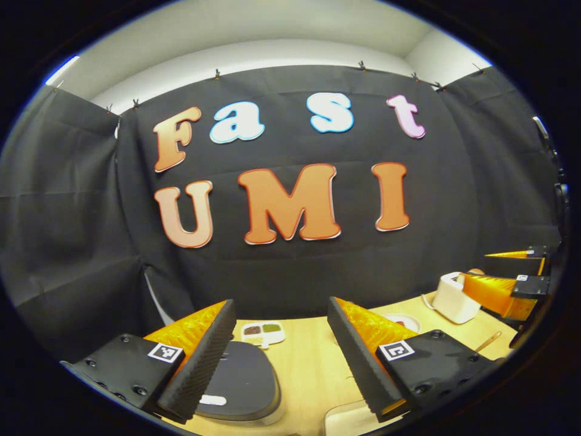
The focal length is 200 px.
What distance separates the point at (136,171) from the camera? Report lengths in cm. about 79.2 cm
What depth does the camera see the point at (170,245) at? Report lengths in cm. about 83.1 cm
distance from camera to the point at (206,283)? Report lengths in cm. about 78.8 cm
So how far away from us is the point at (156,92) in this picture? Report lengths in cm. about 75.6 cm
